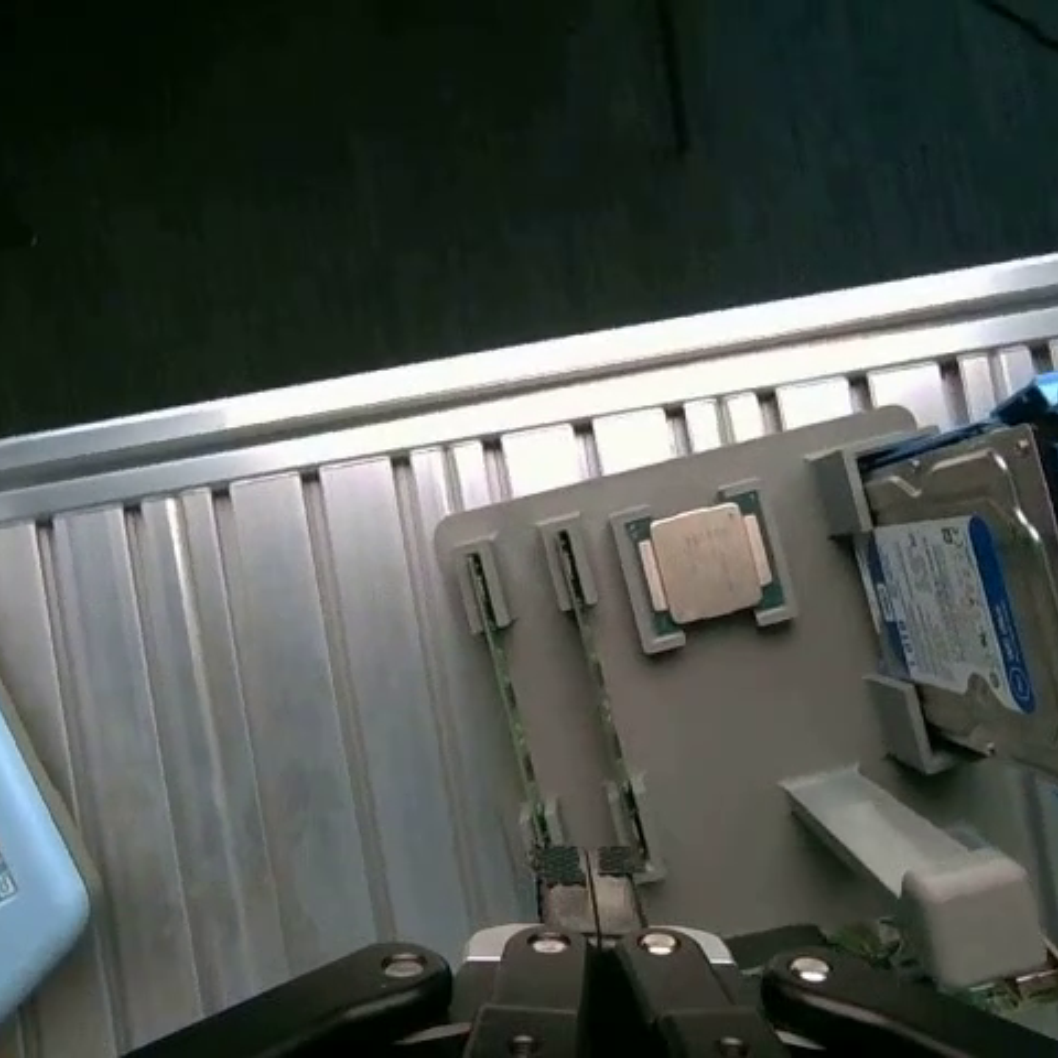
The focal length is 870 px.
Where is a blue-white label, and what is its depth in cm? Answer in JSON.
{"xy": [933, 574], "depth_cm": 28.7}
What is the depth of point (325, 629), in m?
0.370
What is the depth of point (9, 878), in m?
0.330
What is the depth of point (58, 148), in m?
1.265
